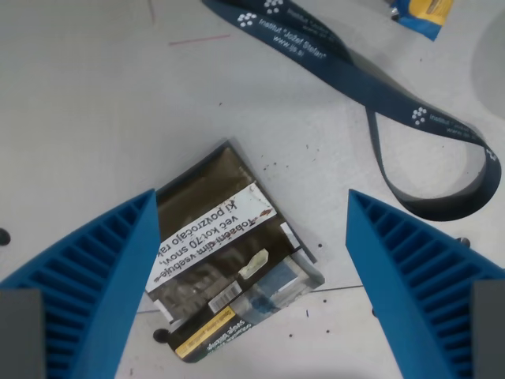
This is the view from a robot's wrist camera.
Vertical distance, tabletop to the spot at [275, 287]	0.029 metres.
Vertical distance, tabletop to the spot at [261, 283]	0.026 metres.
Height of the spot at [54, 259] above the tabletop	0.275 metres.
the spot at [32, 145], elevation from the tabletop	0.000 metres.
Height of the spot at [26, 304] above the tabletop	0.293 metres.
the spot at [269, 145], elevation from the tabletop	0.000 metres.
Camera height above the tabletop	0.365 metres.
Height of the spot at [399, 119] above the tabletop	0.018 metres.
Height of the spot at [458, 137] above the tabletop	0.018 metres.
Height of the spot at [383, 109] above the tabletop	0.019 metres.
